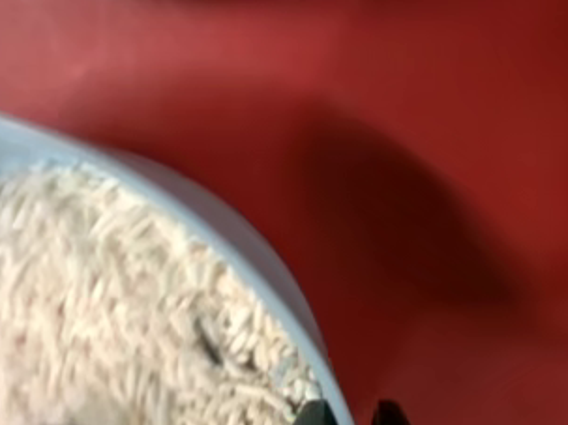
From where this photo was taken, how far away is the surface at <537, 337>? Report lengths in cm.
11.6 cm.
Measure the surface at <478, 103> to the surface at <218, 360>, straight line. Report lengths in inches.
2.8 in.
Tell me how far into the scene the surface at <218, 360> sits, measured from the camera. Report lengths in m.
0.122 m.
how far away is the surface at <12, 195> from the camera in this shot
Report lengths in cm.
12.7 cm.
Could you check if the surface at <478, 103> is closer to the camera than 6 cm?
No.
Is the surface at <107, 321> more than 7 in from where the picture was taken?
No.
